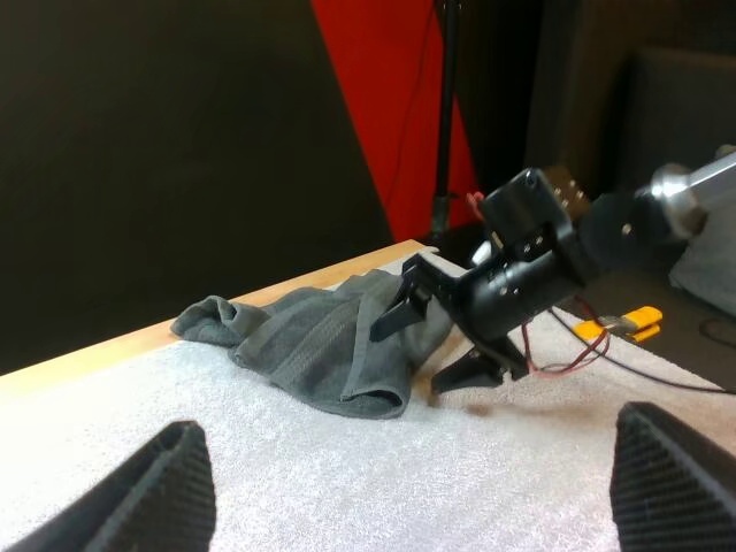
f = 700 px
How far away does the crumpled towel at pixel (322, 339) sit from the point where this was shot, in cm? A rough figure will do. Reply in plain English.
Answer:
Close to 77 centimetres.
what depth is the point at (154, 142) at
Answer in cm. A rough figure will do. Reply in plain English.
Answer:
118 centimetres.
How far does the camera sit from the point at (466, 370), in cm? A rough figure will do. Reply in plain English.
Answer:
The point at (466, 370) sits about 65 centimetres away.
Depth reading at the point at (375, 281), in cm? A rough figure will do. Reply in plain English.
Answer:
That's 91 centimetres.
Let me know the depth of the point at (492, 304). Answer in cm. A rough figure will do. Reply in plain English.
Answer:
I'd say 59 centimetres.
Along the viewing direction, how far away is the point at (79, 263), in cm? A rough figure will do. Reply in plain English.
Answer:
Roughly 118 centimetres.
